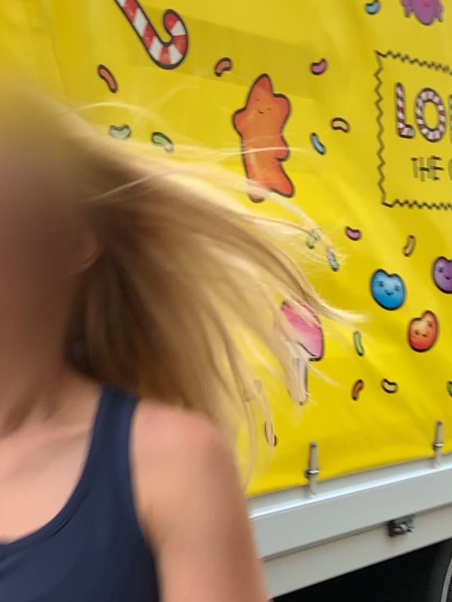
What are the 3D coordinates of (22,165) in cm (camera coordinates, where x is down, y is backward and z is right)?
(-11, -74, -16)

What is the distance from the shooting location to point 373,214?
272 cm

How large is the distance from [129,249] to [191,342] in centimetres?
9

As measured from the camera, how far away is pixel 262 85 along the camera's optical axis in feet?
8.02

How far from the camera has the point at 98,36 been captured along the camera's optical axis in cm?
205

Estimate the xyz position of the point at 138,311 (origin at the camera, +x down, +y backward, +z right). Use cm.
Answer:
(1, -79, -7)

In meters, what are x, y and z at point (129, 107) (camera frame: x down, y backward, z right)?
(-0.43, -2.11, -0.21)

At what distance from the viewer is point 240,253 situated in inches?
30.6

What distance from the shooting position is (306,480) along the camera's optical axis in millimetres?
2400

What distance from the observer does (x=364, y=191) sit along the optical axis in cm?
270

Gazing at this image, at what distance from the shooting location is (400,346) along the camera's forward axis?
2763mm

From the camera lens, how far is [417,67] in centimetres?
291

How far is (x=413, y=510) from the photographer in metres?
2.82
